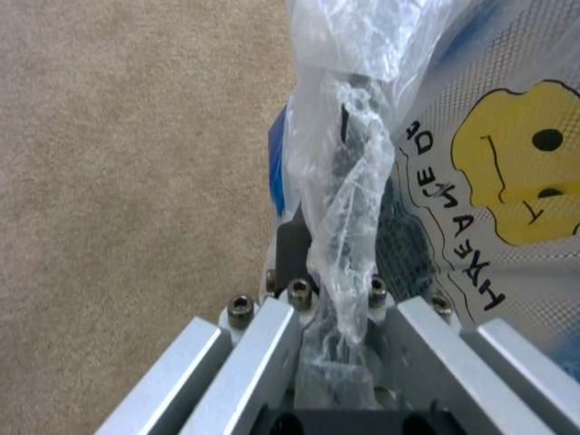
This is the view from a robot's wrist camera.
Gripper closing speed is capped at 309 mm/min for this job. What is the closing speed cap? 309 mm/min
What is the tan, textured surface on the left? Carpet
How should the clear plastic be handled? Grip it gently and lift slowly, since thin plastic can tear or snag.
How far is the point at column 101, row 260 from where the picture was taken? 0.374 m.
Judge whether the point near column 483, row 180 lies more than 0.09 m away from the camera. Yes.
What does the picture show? A metal gripper is at crumpled clear plastic beside a mesh-patterned item with a yellow cartoon face, above a beige carpet.
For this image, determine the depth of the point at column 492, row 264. 0.216 m.
